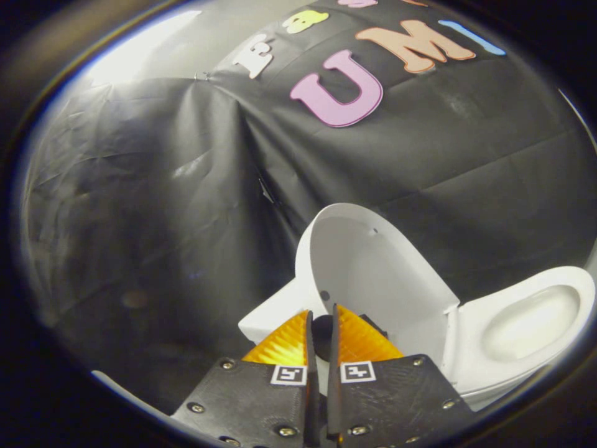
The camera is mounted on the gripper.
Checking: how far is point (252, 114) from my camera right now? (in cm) Roughly 73.4 cm from the viewpoint.
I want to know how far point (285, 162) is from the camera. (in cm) 72.1 cm.
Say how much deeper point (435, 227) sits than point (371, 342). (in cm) By about 44.4 cm.
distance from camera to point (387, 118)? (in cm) Estimated at 50.4 cm.
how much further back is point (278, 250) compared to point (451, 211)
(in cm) Depth difference is 18.3 cm.
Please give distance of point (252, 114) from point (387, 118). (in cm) Looks like 54.4 cm.
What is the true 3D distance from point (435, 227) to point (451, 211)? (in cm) Around 8.1 cm, point to point.
